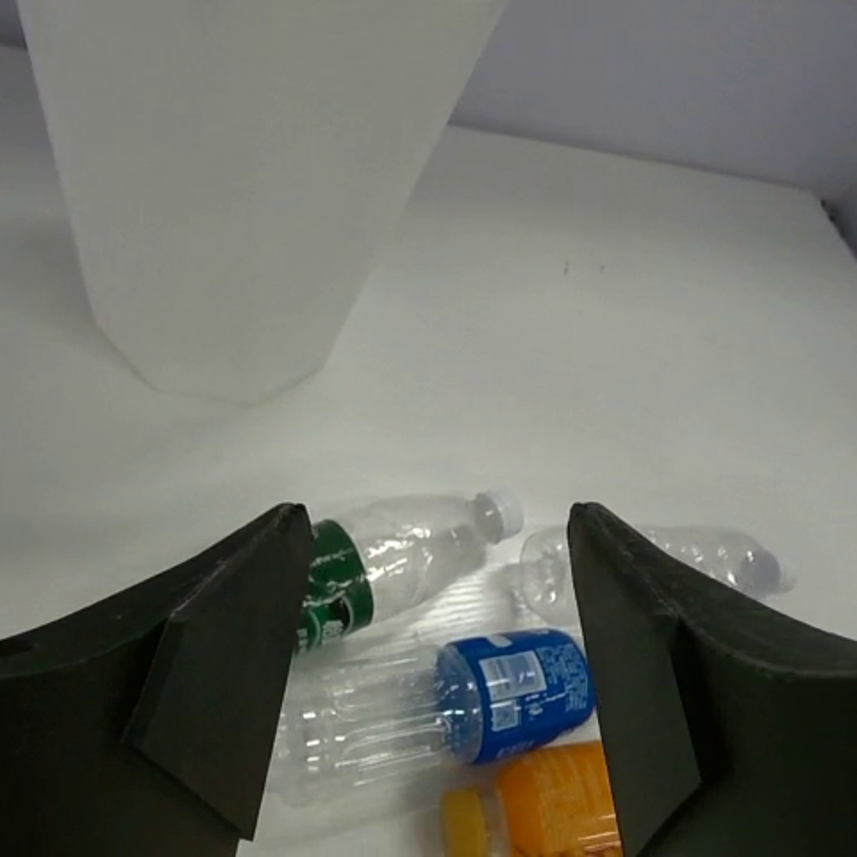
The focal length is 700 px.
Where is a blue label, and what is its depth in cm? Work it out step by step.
Pixel: (532, 673)
Opposite edges: (511, 632), (538, 745)
Size in the image = √((538 - 511)² + (745 - 632)²) = 116 px
Real size ≈ 5.8 cm
Distance = focal length × real size / size in the image = 700 × 5.8 / 116 = 35.0 cm
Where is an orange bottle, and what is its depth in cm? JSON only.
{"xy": [549, 807], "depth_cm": 33.4}
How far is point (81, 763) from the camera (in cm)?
6.1
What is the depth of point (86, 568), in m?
0.370
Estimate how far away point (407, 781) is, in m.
0.372
